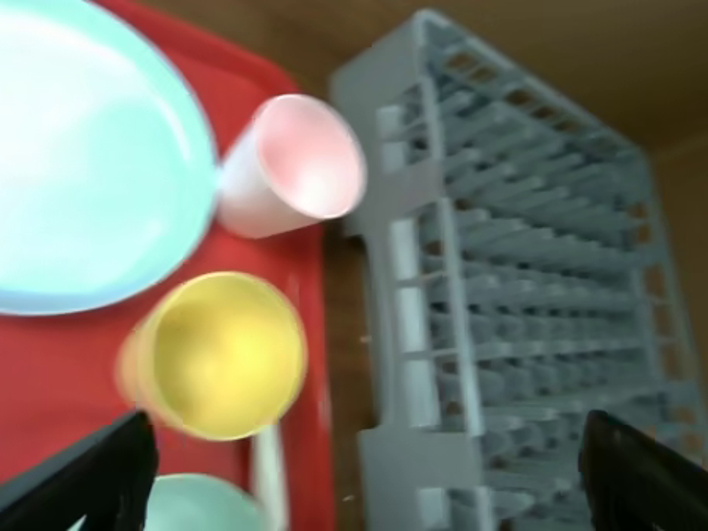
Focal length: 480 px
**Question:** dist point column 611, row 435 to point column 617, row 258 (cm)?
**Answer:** ~61.5 cm

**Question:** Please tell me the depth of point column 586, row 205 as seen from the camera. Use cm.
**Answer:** ~55.2 cm

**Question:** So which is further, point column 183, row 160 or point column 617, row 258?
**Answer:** point column 617, row 258

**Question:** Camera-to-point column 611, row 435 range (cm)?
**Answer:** ~8.3 cm

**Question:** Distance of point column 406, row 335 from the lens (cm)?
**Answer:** ~33.7 cm

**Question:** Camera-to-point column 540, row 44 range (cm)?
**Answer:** ~57.2 cm

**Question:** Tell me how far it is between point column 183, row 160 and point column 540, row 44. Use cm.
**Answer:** ~47.1 cm

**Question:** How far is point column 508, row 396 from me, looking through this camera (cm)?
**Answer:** ~45.5 cm

